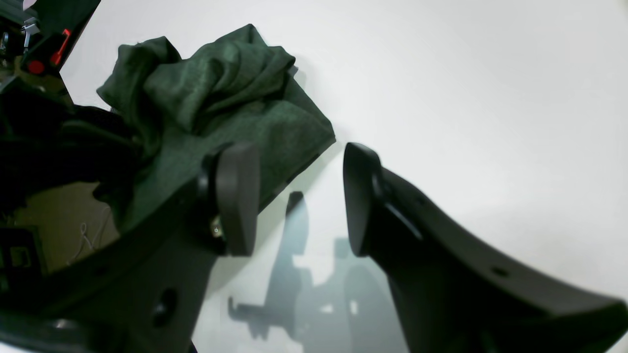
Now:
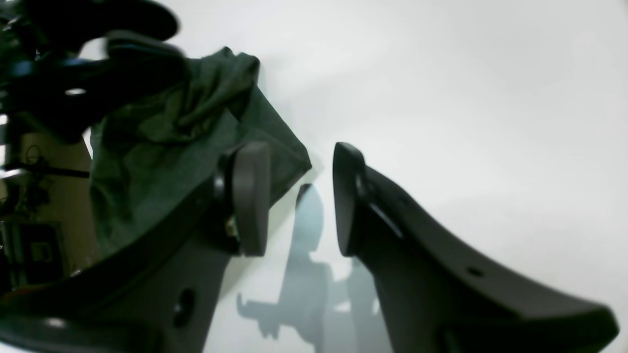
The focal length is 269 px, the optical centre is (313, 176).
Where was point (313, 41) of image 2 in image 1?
[337, 25]
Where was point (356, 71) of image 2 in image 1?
[381, 51]
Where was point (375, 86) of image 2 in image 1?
[400, 64]
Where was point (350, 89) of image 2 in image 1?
[376, 68]
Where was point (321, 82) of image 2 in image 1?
[346, 62]
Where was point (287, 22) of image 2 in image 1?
[310, 7]
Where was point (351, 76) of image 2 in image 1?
[376, 56]
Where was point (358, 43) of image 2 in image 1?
[382, 25]
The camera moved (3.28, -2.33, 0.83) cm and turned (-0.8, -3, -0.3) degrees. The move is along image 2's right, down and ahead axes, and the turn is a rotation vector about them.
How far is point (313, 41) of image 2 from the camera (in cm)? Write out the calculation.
Match in image 1: (337, 25)
Lens distortion: small
Corrected for the turn = (337, 25) rotated by (0.8, 3, 0.3) degrees = (352, 19)
Shift in x = 352 - 313 = 39 px
Pixels from centre = 352 - 313 = 39 px
Depth = (focal length × move right - pixels from centre × move ahead) / shift = (269 × 3.28 - 39 × 0.83) / 39 = (882.32 - 32.37) / 39 = 849.95 / 39 = 21.8 cm
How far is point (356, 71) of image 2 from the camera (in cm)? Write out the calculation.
Match in image 1: (381, 51)
Lens distortion: small
Corrected for the turn = (381, 51) rotated by (0.8, 3, 0.3) degrees = (397, 45)
Shift in x = 397 - 356 = 41 px
Pixels from centre = 397 - 313 = 84 px
Depth = (focal length × move right - pixels from centre × move ahead) / shift = (269 × 3.28 - 84 × 0.83) / 41 = (882.32 - 69.72) / 41 = 812.6 / 41 = 19.8 cm
